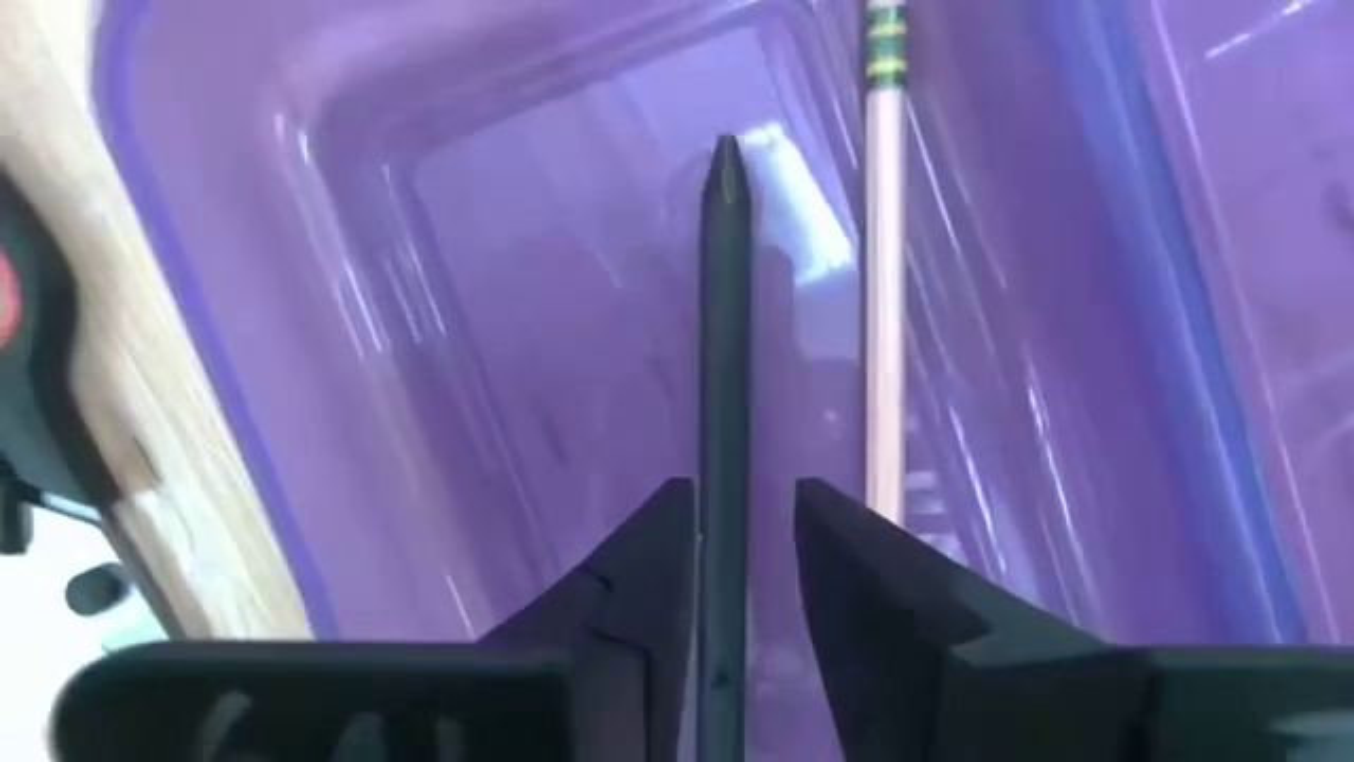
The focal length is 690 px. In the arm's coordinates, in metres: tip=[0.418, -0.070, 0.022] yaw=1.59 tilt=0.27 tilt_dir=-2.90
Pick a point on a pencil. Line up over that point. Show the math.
Pencil: pixel (883, 276)
Going straight down, the gripper lands at: (740, 468)
Error right in the image ≈ 0.026 m
Error up in the image ≈ 0.038 m
Image right, in the arm's axes = (cos(yaw), sin(yaw)) = (cos(1.59), sin(1.59)) = (-0.019, 1.000)
Image up, in the arm's axes = (-sin(yaw), cos(yaw)) = (-1.000, -0.019)
Move = error right * image right + error up * image up = 0.026 * (-0.019, 1.000) + 0.038 * (-1.000, -0.019) = (-0.038, 0.025) m
Goal = tip + move = (0.418, -0.070) + (-0.038, 0.025) = (0.380, -0.045) m
Distance to move = sqrt((-0.038)^2 + 0.025^2) = 0.045 m
Lined up before moving (within 0.02 m)? 0.045 >= 0.02, so no
